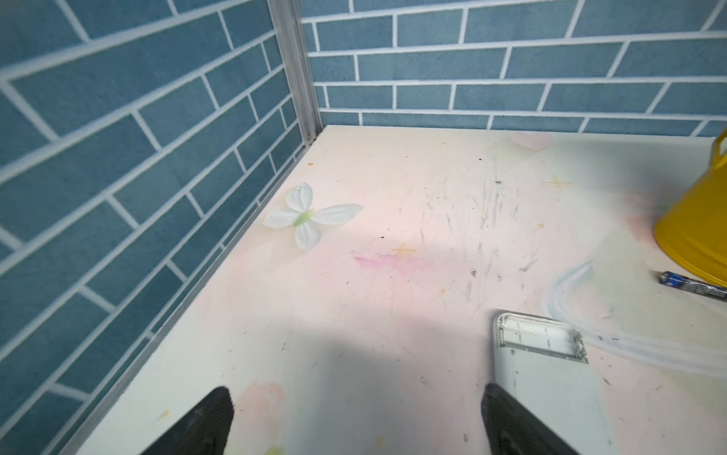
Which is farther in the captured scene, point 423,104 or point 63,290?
point 423,104

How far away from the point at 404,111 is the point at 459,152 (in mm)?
147

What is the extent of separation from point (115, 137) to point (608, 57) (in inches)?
21.69

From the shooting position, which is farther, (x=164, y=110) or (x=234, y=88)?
(x=234, y=88)

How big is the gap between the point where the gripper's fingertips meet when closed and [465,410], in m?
0.111

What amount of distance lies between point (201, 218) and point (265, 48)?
25.4 cm

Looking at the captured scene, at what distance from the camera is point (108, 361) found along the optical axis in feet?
0.792

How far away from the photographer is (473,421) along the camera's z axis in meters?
0.160

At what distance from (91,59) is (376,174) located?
280 mm

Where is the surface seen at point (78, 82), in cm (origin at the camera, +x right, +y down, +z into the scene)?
(-20.9, -11.9, 19.4)

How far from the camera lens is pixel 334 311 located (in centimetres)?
22.2

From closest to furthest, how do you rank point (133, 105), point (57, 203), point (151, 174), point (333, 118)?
point (57, 203) < point (133, 105) < point (151, 174) < point (333, 118)

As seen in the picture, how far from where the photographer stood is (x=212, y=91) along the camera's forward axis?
30.2 cm

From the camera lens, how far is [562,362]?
16.2 centimetres

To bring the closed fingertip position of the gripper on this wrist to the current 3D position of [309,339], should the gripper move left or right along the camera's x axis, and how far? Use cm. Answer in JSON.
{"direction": "left", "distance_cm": 3.5}

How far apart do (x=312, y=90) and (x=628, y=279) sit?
487mm

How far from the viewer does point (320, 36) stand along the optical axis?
40.5cm

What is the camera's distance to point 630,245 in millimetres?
229

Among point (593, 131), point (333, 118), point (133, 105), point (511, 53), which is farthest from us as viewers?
point (333, 118)

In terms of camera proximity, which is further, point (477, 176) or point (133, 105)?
point (477, 176)

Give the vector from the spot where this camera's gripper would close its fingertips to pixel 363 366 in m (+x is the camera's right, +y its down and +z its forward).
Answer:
(0.008, 0.031, 0.096)

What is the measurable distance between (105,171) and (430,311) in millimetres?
296

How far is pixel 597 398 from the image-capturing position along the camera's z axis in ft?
0.488

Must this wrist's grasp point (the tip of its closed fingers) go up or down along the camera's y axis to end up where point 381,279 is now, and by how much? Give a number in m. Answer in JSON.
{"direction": "up", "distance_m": 0.024}

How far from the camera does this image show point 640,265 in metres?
0.215

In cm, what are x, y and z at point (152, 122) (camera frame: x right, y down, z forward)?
(-19.4, -11.4, 24.6)

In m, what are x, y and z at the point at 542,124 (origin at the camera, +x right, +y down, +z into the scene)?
(0.290, -0.177, 0.392)
